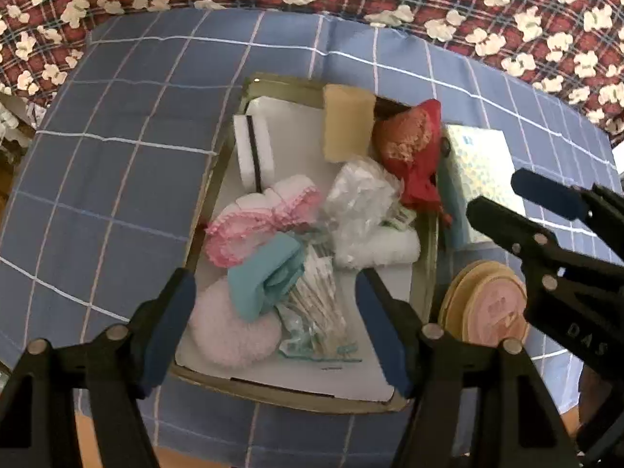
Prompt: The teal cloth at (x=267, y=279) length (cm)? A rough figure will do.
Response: around 6 centimeters

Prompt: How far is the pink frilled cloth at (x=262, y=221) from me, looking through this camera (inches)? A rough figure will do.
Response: around 9 inches

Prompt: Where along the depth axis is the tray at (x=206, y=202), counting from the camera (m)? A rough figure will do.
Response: around 0.24 meters

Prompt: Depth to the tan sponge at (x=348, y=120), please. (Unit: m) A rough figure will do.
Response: around 0.23 meters

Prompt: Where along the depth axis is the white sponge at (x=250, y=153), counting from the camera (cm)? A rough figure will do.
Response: around 23 centimeters

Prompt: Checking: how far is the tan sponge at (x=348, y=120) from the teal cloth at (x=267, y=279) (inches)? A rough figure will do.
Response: around 6 inches

